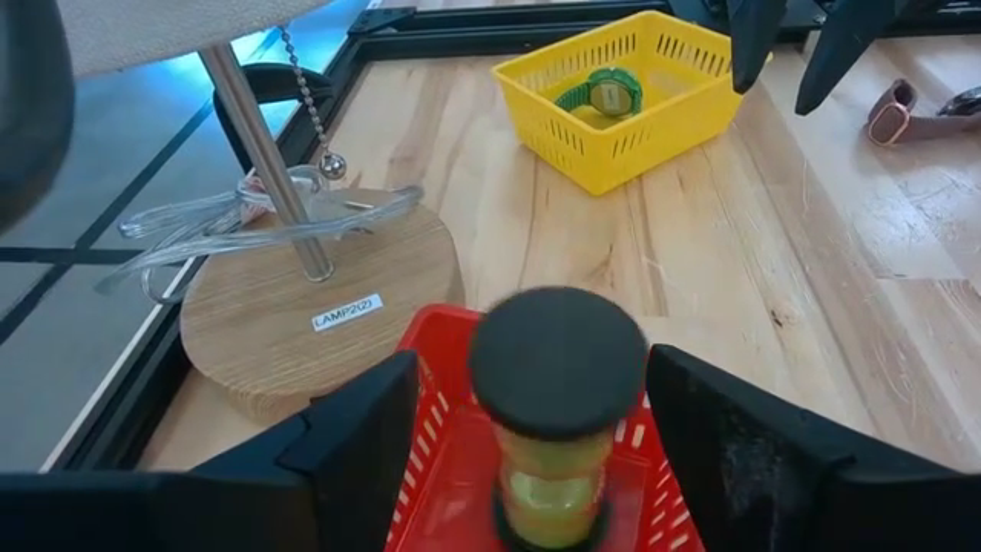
To shift a zoomed-in viewing window from the brown-strapped watch seen at x=894, y=128 over to the black round disc seen at x=560, y=344, would the window move left or right?
A: left B: right
A
If the gripper must move away from the brown-strapped watch seen at x=894, y=128, should it shift right or left in this view?
A: left B: right
A
Suppose the picture is drawn on a screen starting at its top row. Which shows up first, the brown-strapped watch seen at x=894, y=128 or the black round disc seen at x=560, y=344?
A: the brown-strapped watch B: the black round disc
A
